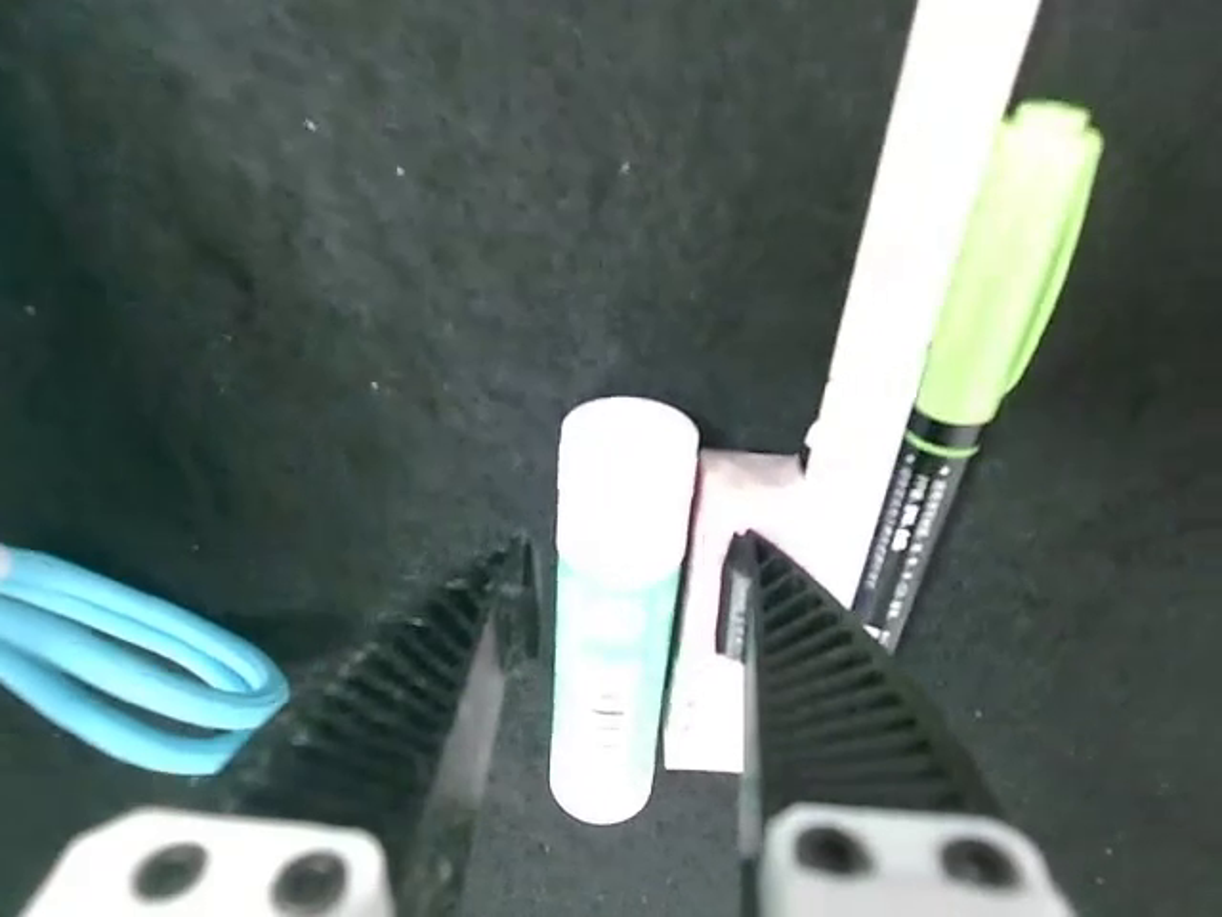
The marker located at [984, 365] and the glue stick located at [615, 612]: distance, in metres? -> 0.065
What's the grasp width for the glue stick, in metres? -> 0.020
